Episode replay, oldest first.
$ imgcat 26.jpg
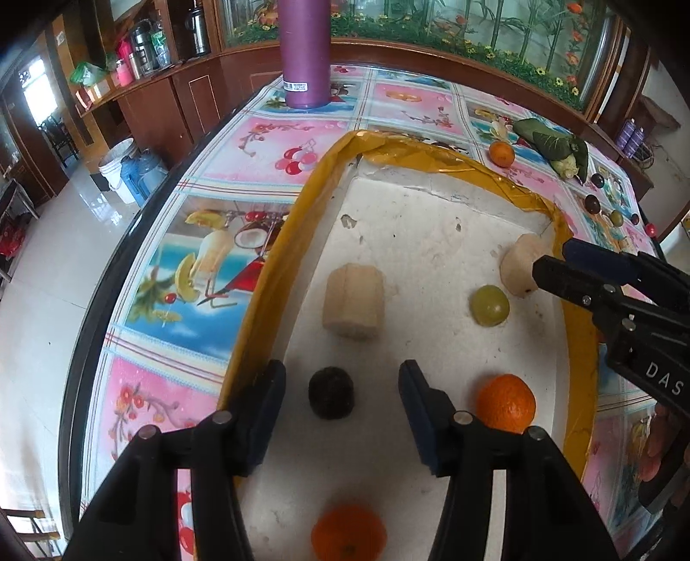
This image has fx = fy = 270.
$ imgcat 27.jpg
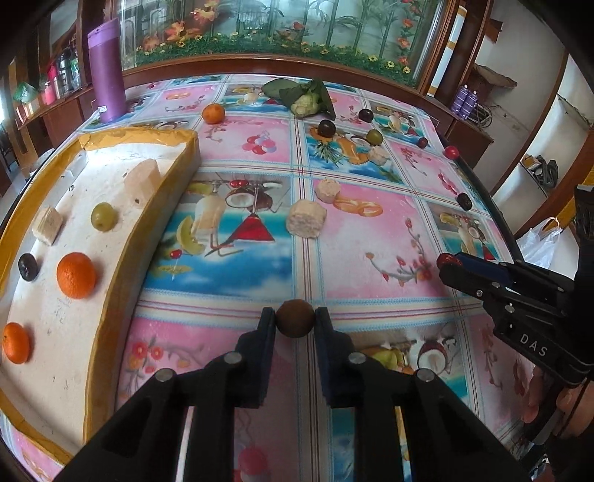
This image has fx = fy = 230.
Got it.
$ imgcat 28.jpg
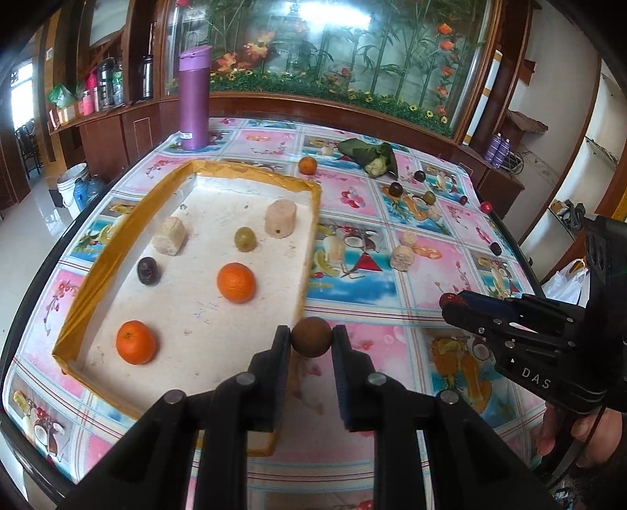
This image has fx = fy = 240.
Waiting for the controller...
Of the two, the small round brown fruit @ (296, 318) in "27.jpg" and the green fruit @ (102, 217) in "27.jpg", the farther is the green fruit.
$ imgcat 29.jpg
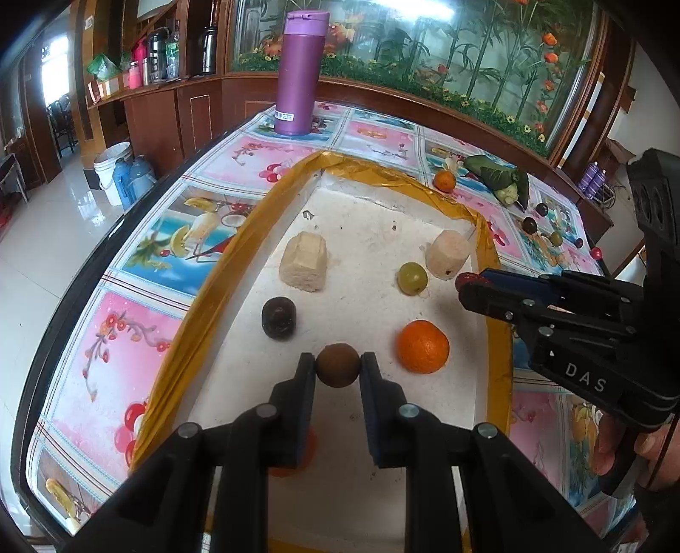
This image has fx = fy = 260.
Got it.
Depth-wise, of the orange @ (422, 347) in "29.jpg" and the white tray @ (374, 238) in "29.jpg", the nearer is the orange.
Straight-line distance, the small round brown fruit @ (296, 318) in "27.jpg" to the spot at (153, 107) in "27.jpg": 17.8 in.
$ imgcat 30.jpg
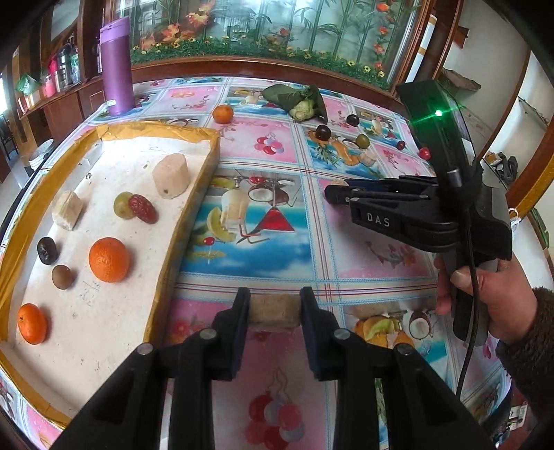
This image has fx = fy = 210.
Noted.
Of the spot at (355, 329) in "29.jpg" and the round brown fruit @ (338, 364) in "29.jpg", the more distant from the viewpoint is the spot at (355, 329) in "29.jpg".
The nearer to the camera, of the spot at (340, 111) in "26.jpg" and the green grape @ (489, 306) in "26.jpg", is the green grape @ (489, 306) in "26.jpg".
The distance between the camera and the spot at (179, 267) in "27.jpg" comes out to 5.9 in.
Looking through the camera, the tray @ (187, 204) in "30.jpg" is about 5.4 in away.
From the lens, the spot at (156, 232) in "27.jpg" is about 5.7 in away.
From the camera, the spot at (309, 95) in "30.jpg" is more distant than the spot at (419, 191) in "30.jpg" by 6.1 in.
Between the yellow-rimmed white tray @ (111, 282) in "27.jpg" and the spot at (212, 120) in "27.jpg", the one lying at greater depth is the spot at (212, 120) in "27.jpg".
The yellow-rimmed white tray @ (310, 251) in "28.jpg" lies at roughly 8.7 in from the camera.
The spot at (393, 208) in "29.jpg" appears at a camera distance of 10.2 in.
